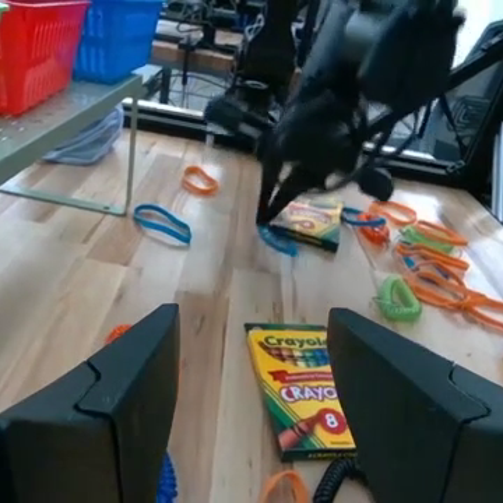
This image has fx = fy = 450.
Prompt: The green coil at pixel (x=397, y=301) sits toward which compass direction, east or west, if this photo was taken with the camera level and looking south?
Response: West

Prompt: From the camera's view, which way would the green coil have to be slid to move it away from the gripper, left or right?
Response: Right

